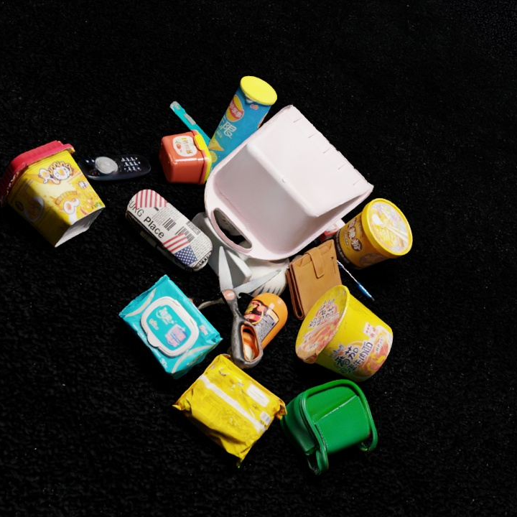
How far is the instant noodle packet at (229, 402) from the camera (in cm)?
92.3
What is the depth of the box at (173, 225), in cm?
108.5
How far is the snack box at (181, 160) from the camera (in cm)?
122.9
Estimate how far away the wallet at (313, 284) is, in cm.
117.2
